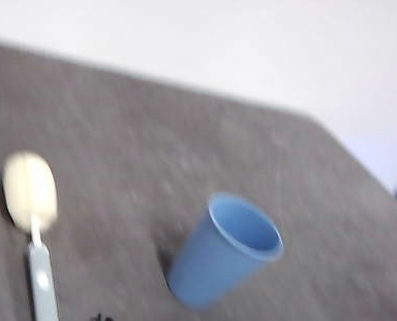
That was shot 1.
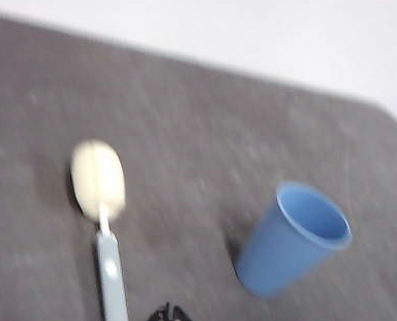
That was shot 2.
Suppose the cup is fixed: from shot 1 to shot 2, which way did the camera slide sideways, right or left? left
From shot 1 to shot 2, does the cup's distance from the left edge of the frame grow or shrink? grow
